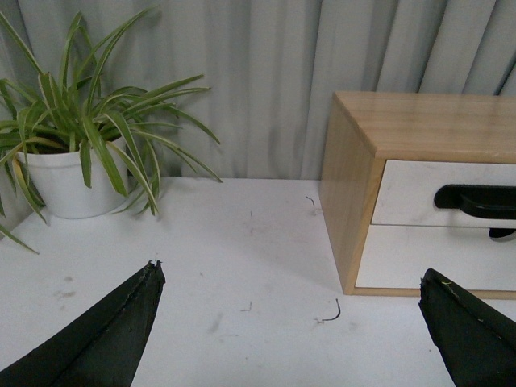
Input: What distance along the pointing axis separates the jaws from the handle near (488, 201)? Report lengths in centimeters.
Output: ~21.1 cm.
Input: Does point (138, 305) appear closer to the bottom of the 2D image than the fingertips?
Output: Yes.
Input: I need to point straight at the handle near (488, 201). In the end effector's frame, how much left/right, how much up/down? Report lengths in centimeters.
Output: Right: 23.4 cm, down: 10.2 cm.
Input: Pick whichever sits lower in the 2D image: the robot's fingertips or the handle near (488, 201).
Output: The robot's fingertips.
